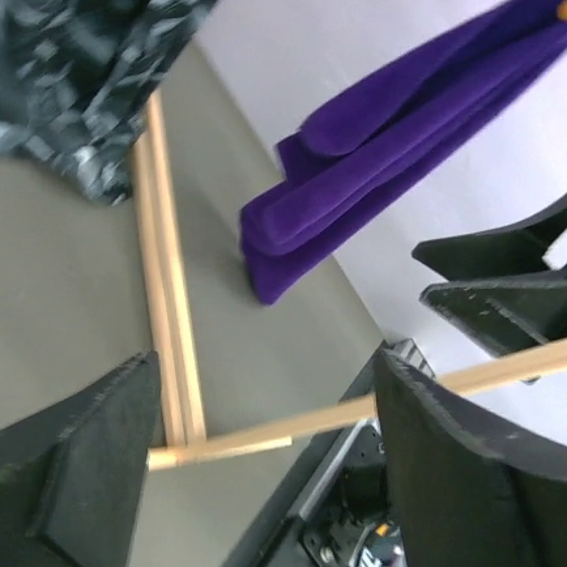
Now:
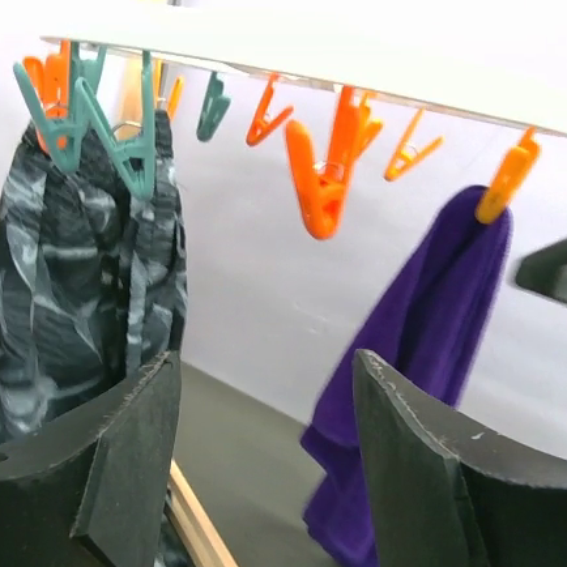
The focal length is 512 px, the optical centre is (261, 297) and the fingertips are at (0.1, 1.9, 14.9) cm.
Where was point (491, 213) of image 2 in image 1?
out of view
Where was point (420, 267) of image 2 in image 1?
[478, 30]
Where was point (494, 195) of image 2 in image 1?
out of view
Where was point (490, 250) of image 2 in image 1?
[546, 46]
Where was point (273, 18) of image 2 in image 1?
out of view
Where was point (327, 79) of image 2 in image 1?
out of view
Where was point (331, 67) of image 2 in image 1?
out of view
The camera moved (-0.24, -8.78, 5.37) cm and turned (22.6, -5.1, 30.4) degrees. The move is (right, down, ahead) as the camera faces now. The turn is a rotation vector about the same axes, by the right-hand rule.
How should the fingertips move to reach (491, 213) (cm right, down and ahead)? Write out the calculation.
Match in image 1: out of view, so can't triangulate
Depth ≈ 34.6 cm
Right of the camera ≈ 15.7 cm
Down from the camera ≈ -5.7 cm
Offset = (right, down, depth) − fingertips = (15.7, -5.7, 34.6) − (0.1, 1.9, 14.9) = (15.6, -7.6, 19.7) cm
Is that point where the fingertips would close? no
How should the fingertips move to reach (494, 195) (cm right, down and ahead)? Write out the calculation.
Match in image 1: out of view, so can't triangulate
Depth ≈ 34.1 cm
Right of the camera ≈ 15.7 cm
Down from the camera ≈ -6.9 cm
Offset = (right, down, depth) − fingertips = (15.7, -6.9, 34.1) − (0.1, 1.9, 14.9) = (15.6, -8.8, 19.2) cm
Is that point where the fingertips would close? no
